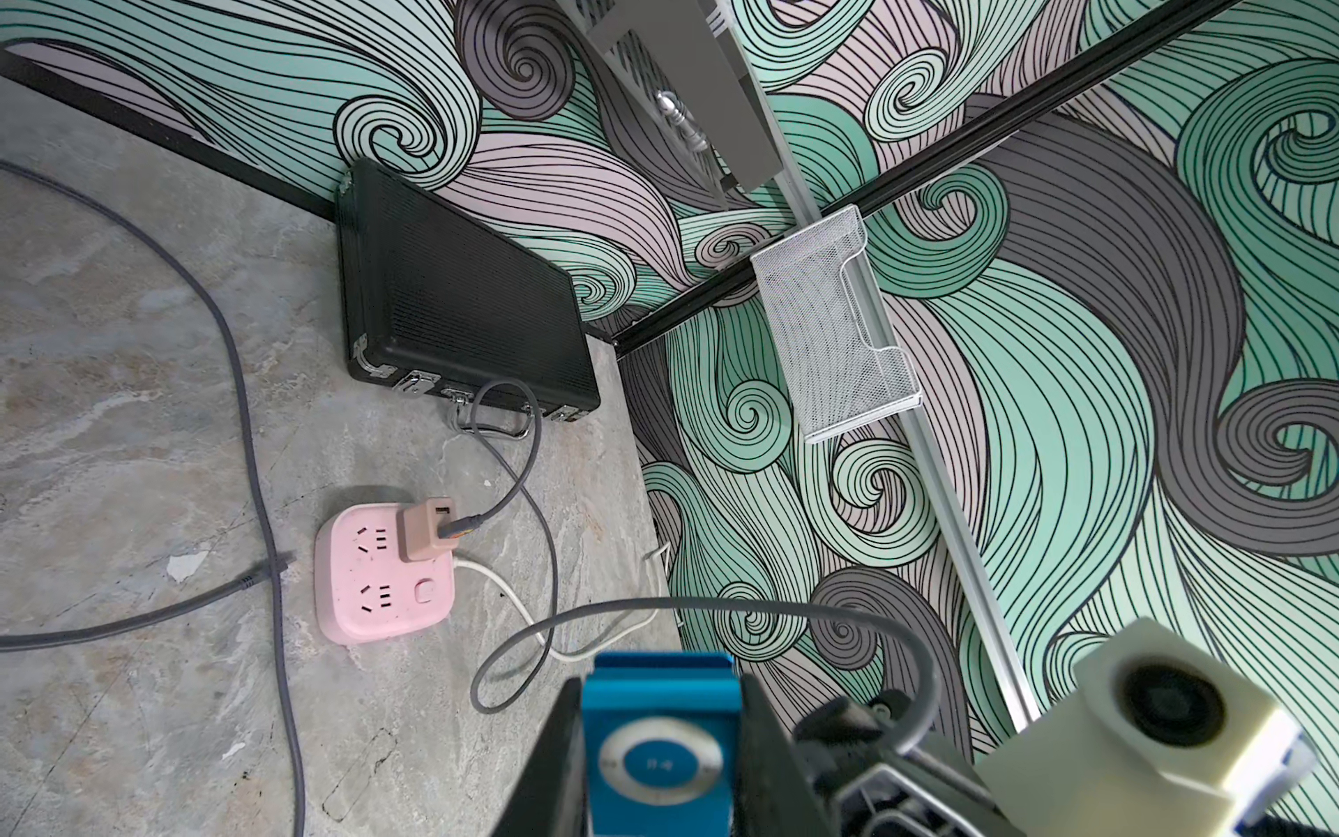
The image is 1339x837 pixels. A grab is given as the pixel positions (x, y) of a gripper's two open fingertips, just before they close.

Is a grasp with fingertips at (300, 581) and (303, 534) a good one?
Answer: No

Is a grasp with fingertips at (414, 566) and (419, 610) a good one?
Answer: No

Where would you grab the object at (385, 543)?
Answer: [[471, 497], [474, 542]]

